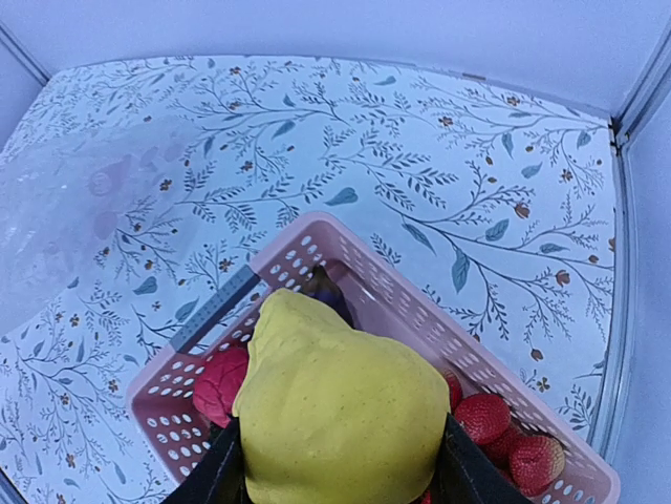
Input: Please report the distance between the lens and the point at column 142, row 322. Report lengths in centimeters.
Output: Depth: 32.6 centimeters.
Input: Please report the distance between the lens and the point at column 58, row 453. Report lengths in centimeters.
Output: Depth: 28.3 centimeters.
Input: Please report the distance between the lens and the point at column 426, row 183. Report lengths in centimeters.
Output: Depth: 33.2 centimeters.
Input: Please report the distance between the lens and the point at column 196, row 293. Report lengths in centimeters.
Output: Depth: 32.8 centimeters.
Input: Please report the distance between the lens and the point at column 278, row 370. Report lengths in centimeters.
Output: Depth: 8.4 centimeters.
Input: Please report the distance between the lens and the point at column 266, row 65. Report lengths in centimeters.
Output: Depth: 43.7 centimeters.
